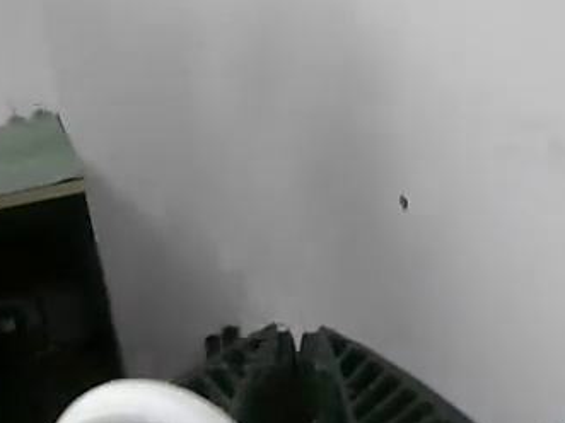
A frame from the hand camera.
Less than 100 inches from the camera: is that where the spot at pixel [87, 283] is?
Yes.

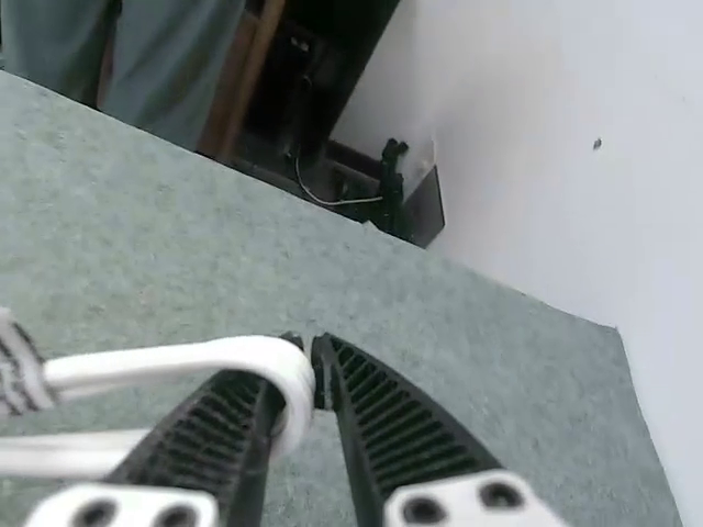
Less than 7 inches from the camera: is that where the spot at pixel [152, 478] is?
Yes.

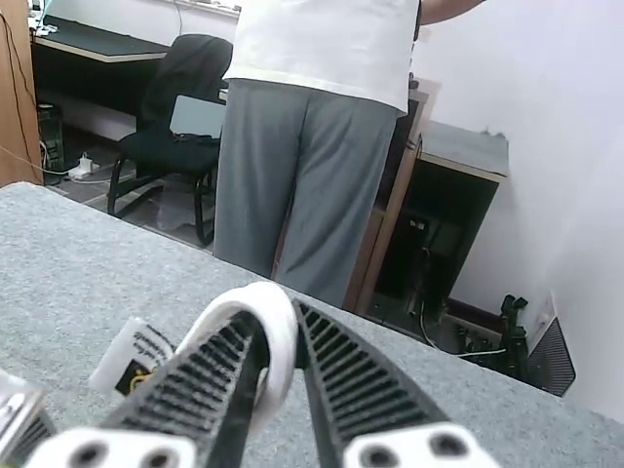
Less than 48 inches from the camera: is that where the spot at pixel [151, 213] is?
No.

